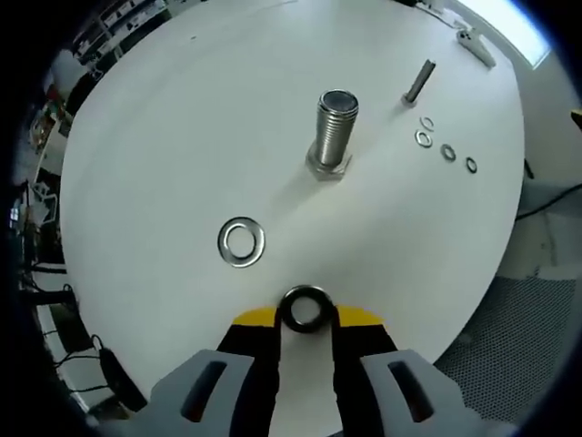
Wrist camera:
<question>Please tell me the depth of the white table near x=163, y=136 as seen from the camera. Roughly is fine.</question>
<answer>15 centimeters</answer>
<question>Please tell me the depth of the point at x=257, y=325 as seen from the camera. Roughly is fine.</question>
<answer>8 centimeters</answer>
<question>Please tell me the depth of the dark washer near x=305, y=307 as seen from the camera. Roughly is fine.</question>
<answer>12 centimeters</answer>
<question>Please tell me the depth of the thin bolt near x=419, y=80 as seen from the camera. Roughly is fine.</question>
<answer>11 centimeters</answer>
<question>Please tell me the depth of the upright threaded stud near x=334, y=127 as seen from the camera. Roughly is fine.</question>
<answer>9 centimeters</answer>
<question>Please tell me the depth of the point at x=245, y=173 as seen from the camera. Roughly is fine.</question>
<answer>14 centimeters</answer>
